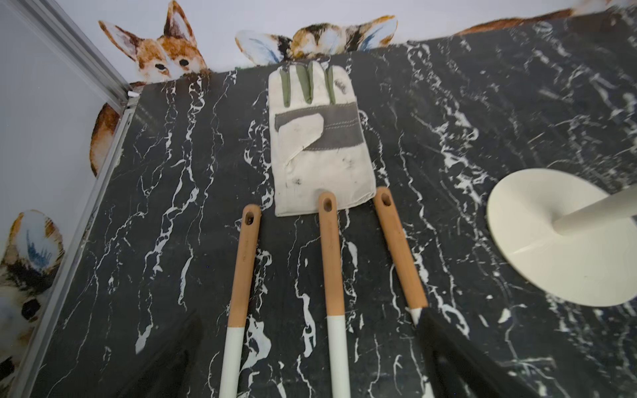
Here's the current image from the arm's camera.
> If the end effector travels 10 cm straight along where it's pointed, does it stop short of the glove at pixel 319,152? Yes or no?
yes
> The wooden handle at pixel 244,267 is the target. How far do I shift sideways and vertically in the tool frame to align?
7.2 cm to the left; 8.4 cm down
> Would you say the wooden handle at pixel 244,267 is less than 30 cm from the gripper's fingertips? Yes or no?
yes
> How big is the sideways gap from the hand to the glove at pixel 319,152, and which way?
1.1 cm to the right
